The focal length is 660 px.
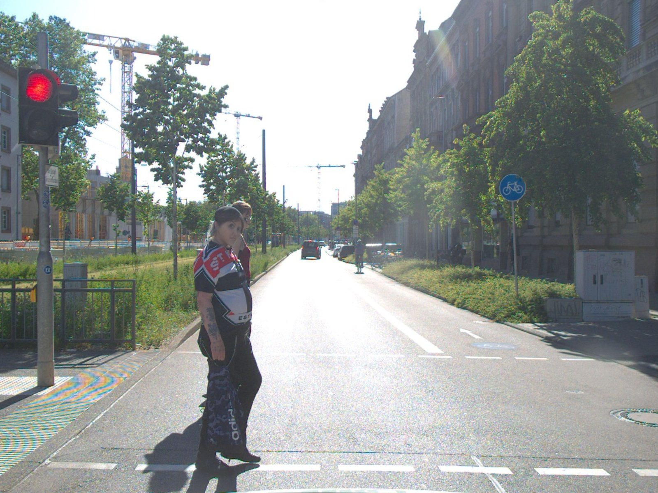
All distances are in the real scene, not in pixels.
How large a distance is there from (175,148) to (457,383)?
10.6 m

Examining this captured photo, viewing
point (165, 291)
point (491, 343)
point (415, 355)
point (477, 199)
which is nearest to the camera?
point (415, 355)

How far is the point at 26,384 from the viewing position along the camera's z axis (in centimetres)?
707

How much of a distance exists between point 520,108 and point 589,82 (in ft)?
5.24

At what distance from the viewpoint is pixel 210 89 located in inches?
654

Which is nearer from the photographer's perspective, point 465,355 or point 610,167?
point 465,355

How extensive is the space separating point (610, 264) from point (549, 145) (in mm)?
2804

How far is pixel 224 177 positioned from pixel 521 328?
15.1 m

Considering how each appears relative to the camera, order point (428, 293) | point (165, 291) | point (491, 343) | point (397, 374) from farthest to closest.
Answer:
point (428, 293), point (165, 291), point (491, 343), point (397, 374)

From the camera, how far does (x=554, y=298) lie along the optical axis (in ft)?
47.4

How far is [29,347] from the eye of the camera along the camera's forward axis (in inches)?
372

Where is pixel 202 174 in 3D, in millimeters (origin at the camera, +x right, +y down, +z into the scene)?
(-5008, -2713, 26316)

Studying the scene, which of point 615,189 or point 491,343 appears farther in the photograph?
point 615,189

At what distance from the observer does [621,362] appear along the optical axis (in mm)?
9333

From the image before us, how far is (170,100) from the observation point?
52.4 ft

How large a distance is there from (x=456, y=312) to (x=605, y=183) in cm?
444

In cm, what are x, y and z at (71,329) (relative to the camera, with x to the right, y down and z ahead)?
(-388, 119, 996)

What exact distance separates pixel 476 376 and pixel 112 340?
5027mm

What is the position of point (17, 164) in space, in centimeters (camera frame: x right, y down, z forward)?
(-2659, -667, 5621)

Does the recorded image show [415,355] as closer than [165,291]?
Yes

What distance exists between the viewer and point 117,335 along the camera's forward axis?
377 inches

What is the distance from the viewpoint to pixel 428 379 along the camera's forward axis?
7826 millimetres

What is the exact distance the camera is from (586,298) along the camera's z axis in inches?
569
